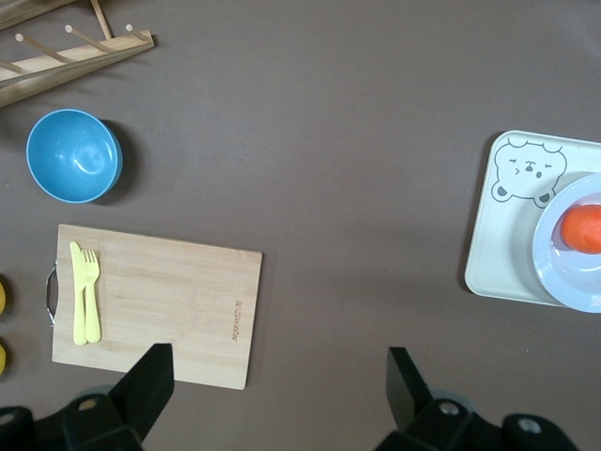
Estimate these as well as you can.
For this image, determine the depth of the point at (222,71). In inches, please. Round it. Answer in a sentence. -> From the viewpoint of this photo, the point at (222,71) is 22 in away.
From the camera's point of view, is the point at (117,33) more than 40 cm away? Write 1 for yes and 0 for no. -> 1
